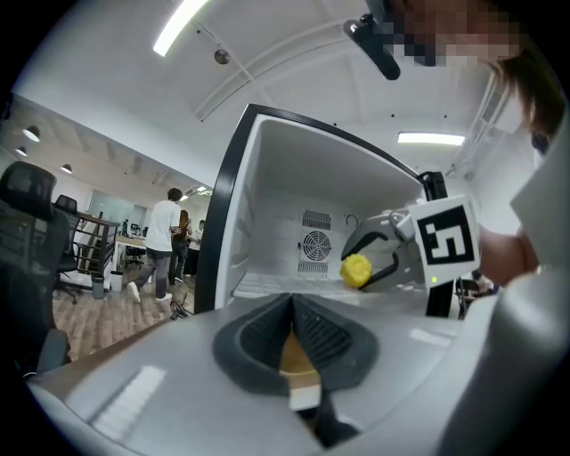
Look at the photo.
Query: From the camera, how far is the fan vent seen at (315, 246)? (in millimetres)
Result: 366 mm
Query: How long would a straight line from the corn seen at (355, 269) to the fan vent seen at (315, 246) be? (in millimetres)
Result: 181 mm
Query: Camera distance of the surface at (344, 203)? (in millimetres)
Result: 388 mm
